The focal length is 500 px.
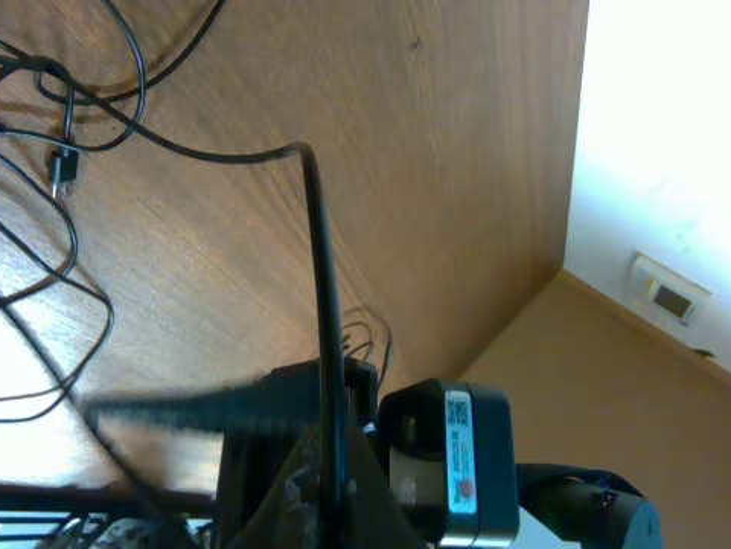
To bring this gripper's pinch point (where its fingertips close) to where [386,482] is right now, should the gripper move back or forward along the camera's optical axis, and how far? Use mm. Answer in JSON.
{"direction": "back", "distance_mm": 24}

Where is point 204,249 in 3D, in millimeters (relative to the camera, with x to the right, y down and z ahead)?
(-128, -20, 387)

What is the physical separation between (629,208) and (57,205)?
2.537 feet

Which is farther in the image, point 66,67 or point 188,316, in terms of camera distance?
point 188,316

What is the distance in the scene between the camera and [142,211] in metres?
0.329

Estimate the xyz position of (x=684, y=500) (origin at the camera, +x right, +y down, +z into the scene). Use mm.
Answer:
(567, 402, 894)

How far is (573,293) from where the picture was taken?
108.4 cm

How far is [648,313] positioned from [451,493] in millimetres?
1002

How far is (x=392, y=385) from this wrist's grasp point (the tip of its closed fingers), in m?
0.757

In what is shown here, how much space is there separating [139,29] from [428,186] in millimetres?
347

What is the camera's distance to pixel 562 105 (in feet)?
2.153

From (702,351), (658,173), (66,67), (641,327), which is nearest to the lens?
(66,67)

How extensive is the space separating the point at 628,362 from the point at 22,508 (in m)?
1.019

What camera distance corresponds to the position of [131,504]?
1.673ft

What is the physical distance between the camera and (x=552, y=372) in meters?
1.040

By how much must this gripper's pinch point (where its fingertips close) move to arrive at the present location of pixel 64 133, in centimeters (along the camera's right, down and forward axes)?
(-16.3, -11.3, 17.3)

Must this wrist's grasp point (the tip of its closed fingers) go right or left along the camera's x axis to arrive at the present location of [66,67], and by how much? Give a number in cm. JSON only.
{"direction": "left", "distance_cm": 15.2}

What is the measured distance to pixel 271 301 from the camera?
483mm

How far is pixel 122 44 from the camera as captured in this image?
26.2 centimetres

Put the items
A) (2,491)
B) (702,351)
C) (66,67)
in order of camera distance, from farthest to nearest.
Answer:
(702,351), (2,491), (66,67)

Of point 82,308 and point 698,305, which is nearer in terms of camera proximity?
point 82,308

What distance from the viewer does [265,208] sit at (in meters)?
0.404

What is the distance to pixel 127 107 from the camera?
11.15 inches

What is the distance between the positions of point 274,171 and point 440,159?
0.217 metres

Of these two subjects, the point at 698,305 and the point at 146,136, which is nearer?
the point at 146,136

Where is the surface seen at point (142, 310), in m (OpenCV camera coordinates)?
(-0.175, 0.028, 0.379)

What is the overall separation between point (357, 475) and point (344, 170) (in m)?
0.391
